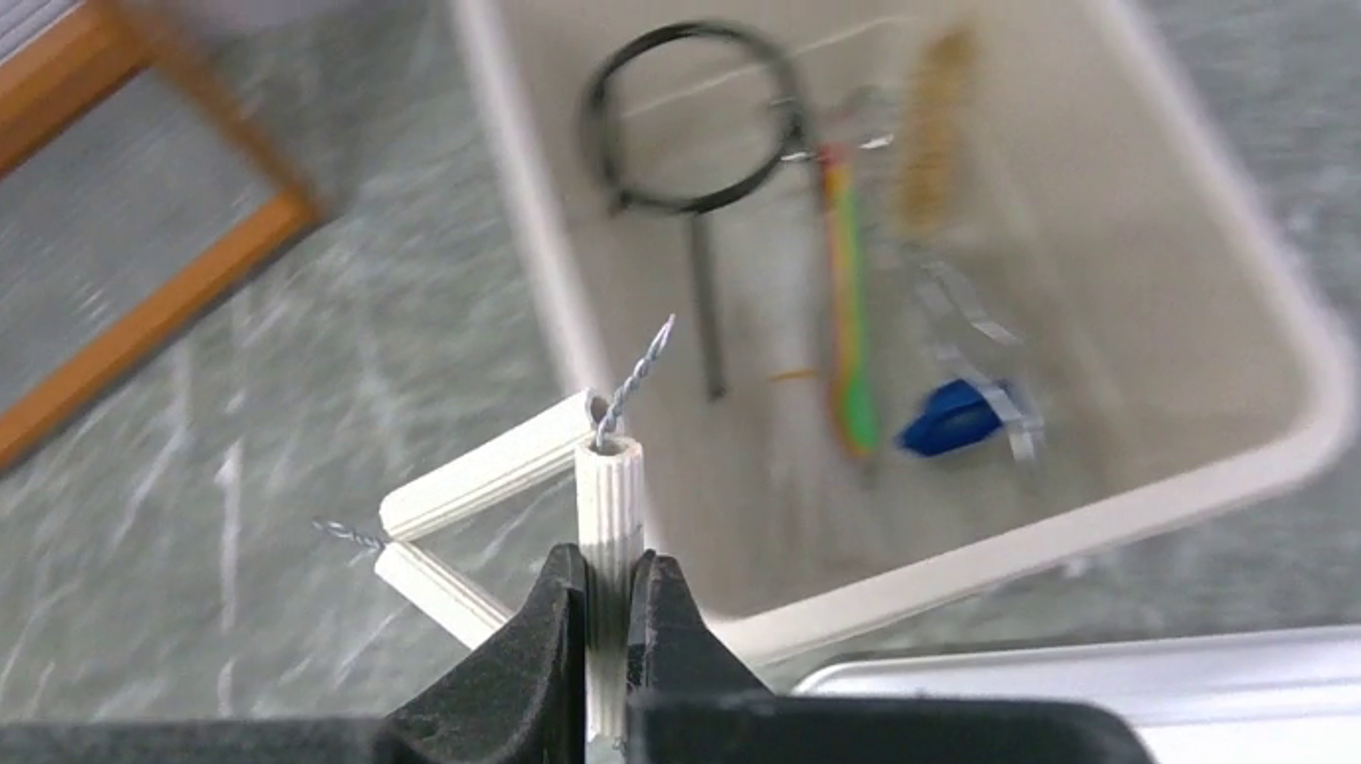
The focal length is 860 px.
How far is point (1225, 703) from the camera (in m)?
0.34
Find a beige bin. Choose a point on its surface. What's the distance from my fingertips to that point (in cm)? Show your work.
Where the fingertips would meet: pixel (626, 577), depth ≈ 14.9 cm
Beige bin: pixel (1188, 354), depth ≈ 28.7 cm
Ahead = object depth - fingertip depth = 28.7 - 14.9 = 13.8 cm
Right of the fingertips ≈ 18.4 cm
Down from the fingertips ≈ -5.8 cm
Total distance = √(ahead² + right² + down²) = √(13.8² + 18.4² + (-5.8)²) = 23.7 cm
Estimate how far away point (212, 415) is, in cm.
45.8
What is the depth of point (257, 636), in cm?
42.0
